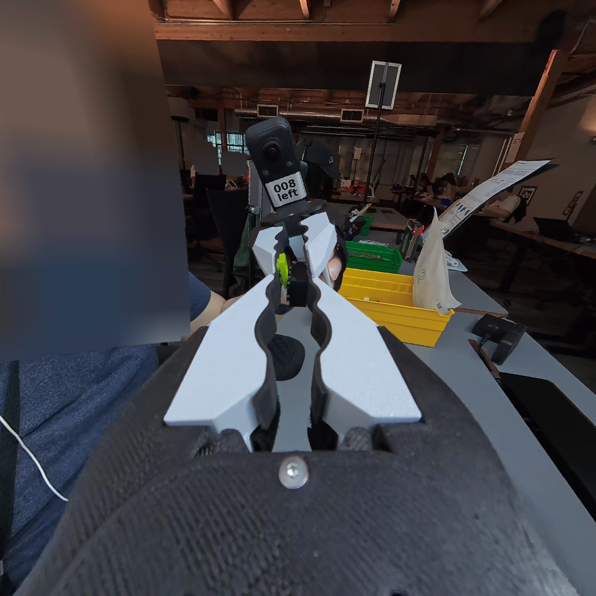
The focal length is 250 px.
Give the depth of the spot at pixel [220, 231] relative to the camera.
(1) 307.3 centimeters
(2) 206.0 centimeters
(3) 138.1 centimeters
(3)
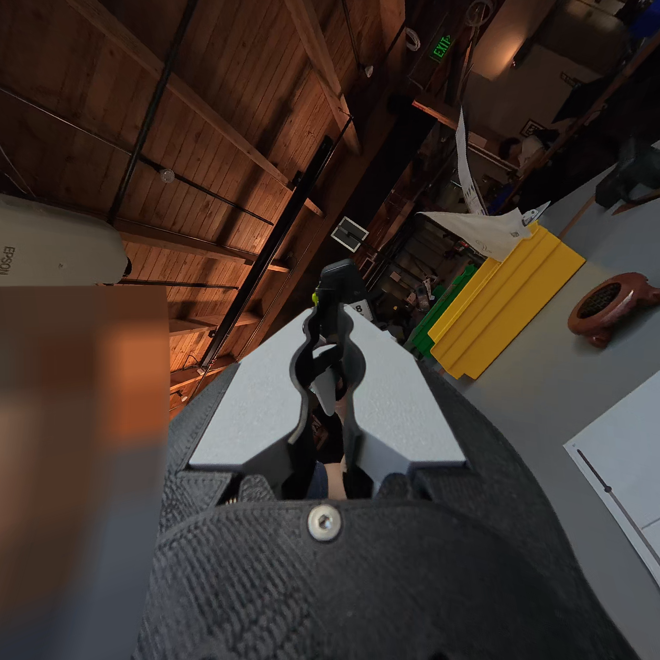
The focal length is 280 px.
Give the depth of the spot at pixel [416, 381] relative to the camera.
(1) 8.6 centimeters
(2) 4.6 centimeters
(1)
